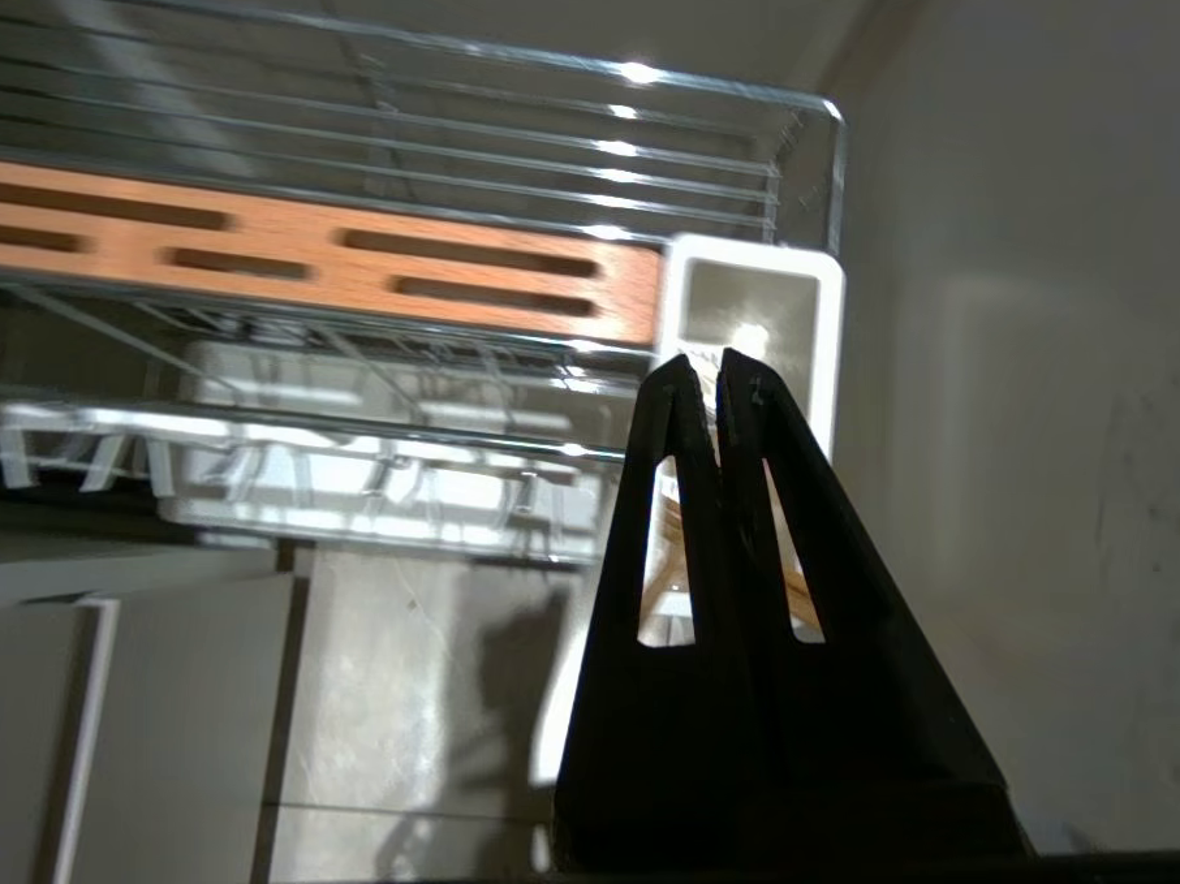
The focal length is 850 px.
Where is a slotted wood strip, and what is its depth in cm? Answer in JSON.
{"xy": [30, 218], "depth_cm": 37.1}
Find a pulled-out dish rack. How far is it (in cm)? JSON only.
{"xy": [354, 211], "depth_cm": 37.9}
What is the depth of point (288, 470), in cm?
76.1
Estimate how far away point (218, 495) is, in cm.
74.6
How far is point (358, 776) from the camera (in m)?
0.913
